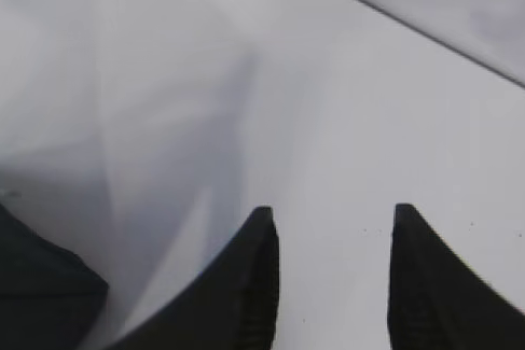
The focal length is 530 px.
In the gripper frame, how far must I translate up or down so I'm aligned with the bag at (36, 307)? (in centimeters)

down: 10 cm

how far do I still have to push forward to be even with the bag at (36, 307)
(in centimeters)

9 cm

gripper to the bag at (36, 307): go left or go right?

left

